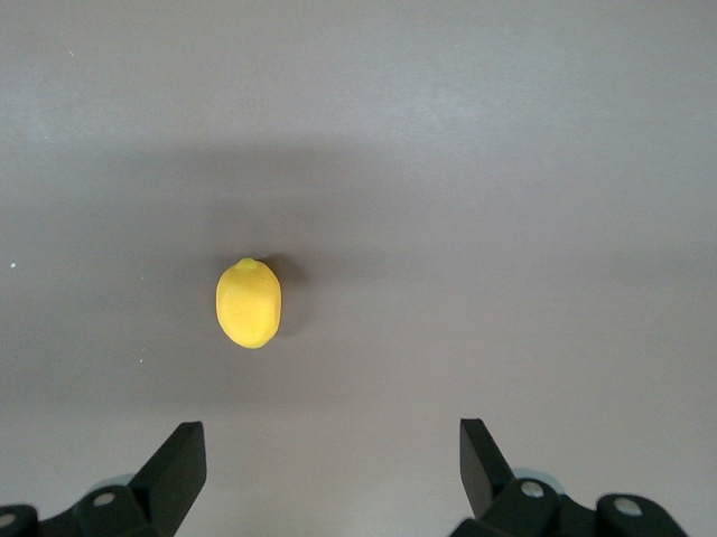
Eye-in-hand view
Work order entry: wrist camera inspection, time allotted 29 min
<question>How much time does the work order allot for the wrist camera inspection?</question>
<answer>29 min</answer>
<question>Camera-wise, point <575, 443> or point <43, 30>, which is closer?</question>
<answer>Point <43, 30></answer>
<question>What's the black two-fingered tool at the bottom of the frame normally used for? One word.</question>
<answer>Gripping</answer>
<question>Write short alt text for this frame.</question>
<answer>A yellow lemon lies on a plain grey surface, with two black gripper fingers at the bottom edge.</answer>
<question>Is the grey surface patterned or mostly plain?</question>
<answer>It's mostly plain, with soft shadows and a few tiny white specks.</answer>
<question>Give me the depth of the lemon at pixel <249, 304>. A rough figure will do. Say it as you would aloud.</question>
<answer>Forty centimetres</answer>
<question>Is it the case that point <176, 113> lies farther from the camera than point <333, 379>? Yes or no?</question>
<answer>No</answer>
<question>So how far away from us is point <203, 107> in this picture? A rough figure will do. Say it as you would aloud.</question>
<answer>Forty centimetres</answer>
